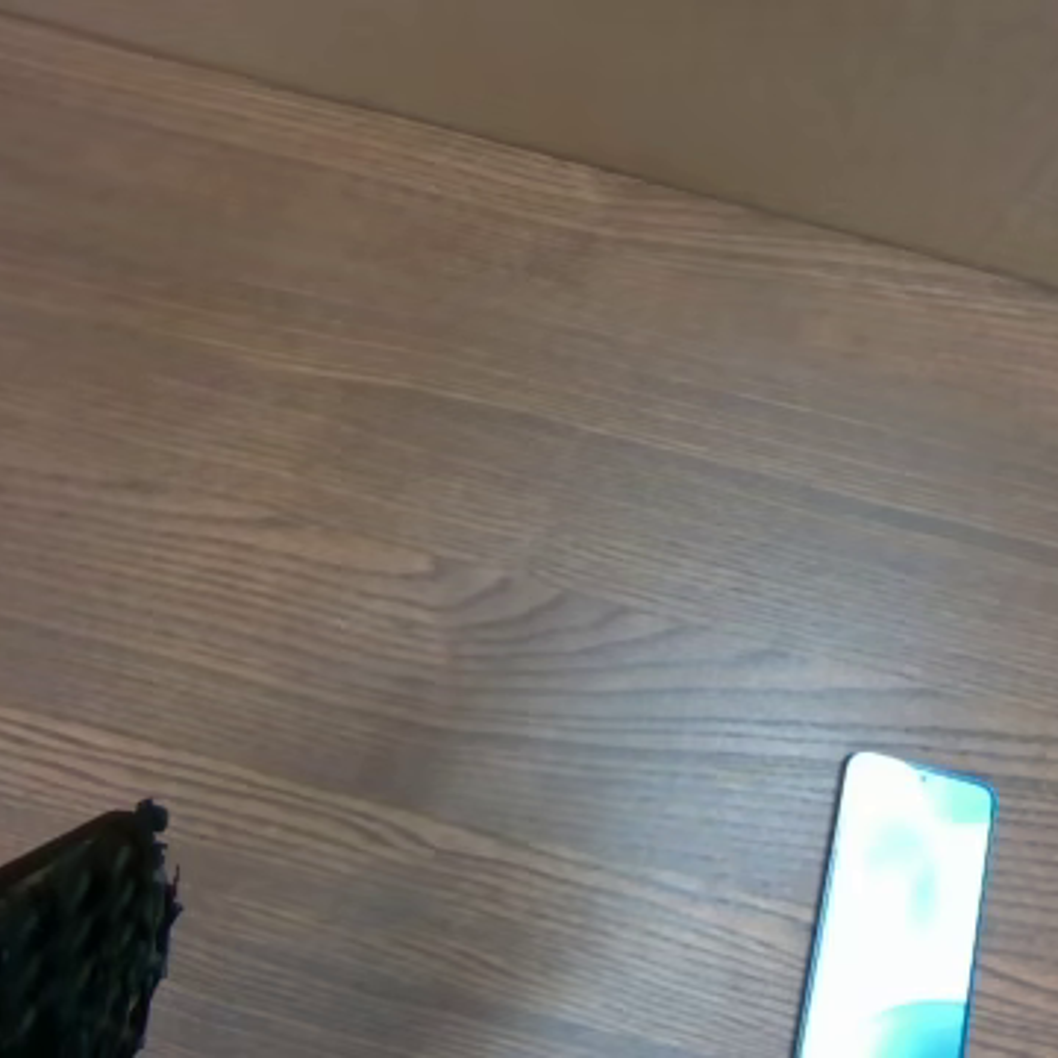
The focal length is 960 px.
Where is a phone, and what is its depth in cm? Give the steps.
Pixel: (906, 868)
Edges: (824, 903), (978, 925)
Span in the image = sqrt((978 - 824)^2 + (925 - 903)^2) = 156 px
True span: about 7.5 cm
Distance = focal length * true span / span in the image = 960 * 7.5 / 156 = 46.2 cm
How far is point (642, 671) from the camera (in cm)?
48.2
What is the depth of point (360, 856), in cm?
44.4
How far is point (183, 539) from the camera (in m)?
0.481
